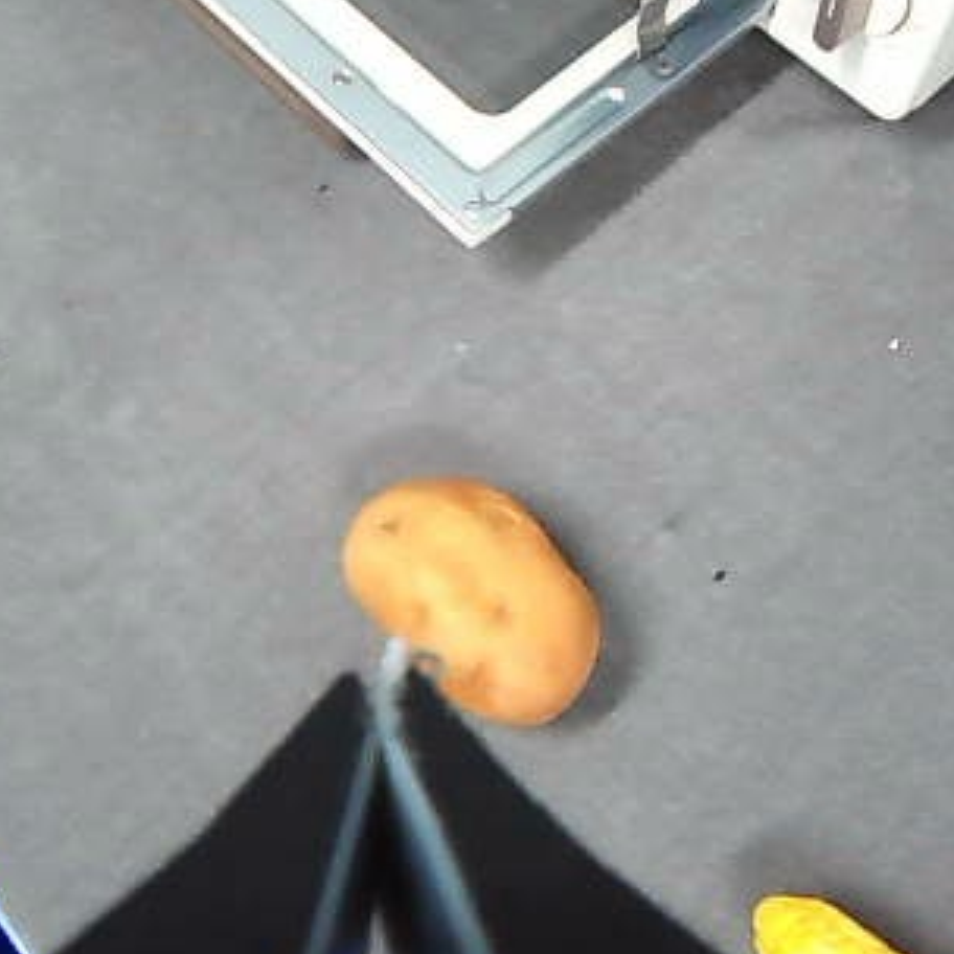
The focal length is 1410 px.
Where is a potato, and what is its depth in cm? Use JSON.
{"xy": [447, 563], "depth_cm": 44.1}
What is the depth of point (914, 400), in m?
0.519
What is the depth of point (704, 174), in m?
0.563
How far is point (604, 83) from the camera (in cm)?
53.8
